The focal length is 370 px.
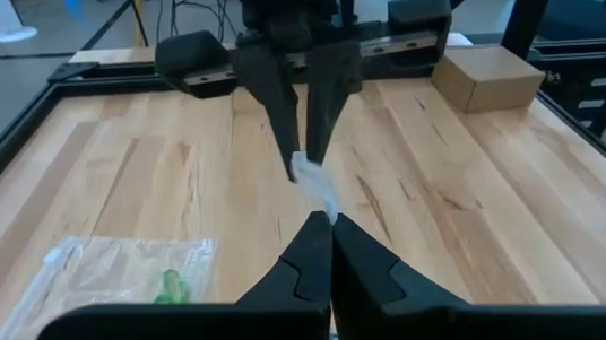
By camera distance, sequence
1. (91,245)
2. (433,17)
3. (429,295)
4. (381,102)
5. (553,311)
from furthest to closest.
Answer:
(381,102)
(91,245)
(433,17)
(429,295)
(553,311)

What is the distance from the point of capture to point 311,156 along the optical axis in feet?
0.73

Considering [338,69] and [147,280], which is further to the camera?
[147,280]

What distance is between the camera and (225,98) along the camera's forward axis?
0.55 meters

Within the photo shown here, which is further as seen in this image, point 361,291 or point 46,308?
point 46,308

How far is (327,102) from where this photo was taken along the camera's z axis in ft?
0.73

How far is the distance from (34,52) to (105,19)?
733 millimetres

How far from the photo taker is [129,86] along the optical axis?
1.862 feet

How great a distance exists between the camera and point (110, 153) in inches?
17.88

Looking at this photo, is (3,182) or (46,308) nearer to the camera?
(46,308)

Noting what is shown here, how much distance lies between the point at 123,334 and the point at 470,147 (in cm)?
48.5

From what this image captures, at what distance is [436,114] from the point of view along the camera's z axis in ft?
1.70

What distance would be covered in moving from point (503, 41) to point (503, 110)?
148 mm

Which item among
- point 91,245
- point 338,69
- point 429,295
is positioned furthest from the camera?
point 91,245

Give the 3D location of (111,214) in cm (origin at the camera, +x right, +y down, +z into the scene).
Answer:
(-20.0, 4.6, 37.7)

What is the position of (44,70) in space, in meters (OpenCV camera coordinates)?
(-1.708, -0.658, 2.367)

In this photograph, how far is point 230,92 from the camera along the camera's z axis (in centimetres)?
29.0

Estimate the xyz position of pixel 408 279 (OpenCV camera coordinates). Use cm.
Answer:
(1.9, 2.0, 6.7)

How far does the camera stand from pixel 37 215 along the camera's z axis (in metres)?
0.38

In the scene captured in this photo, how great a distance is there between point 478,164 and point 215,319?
456mm

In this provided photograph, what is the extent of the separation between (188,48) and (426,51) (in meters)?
0.16

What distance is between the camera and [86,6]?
3.40 metres

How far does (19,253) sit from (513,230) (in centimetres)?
47.4
